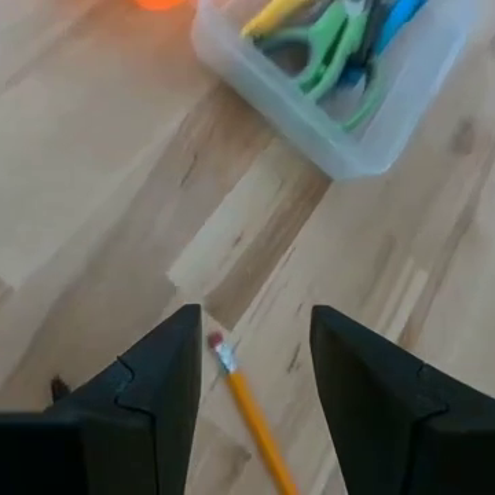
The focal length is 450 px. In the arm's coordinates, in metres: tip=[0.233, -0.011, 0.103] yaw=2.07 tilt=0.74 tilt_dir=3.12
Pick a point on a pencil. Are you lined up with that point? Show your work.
Pencil: at (253, 418)
Spot straight below the gripper: (148, 352)
Offset right in the picture ~ 0.053 m
Offset up in the picture ~ -0.030 m
Picture right, in the arm's axes = (cos(yaw), sin(yaw)) = (cos(2.07), sin(2.07)) = (-0.479, 0.878)
Picture up, in the arm's axes = (-sin(yaw), cos(yaw)) = (-0.878, -0.479)
Move = offset right * picture right + offset up * picture up = 0.053 * (-0.479, 0.878) + (-0.030) * (-0.878, -0.479) = (0.001, 0.061) m
Goal = tip + move = (0.233, -0.011) + (0.001, 0.061) = (0.234, 0.050) m
Distance to move = sqrt(0.001**2 + 0.061**2) = 0.061 m
Lined up (within 0.02 m)? 0.061 >= 0.02, so no
